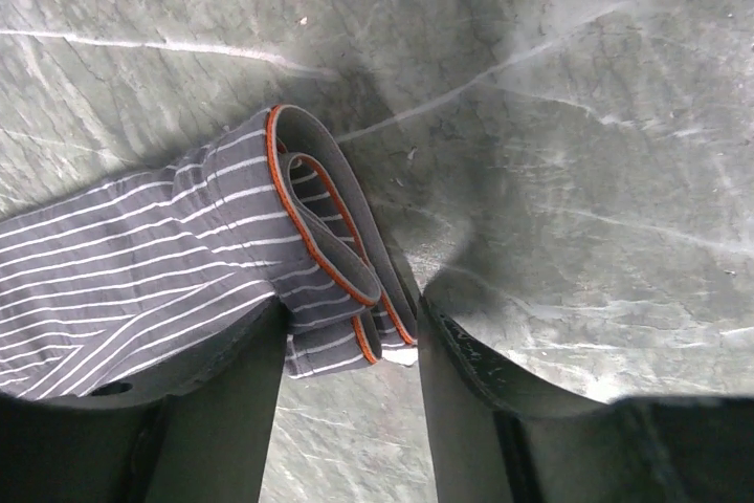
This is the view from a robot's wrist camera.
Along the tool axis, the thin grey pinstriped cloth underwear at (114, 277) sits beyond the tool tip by 0.026 m.
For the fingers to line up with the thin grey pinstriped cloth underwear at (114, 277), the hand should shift 0.098 m left.
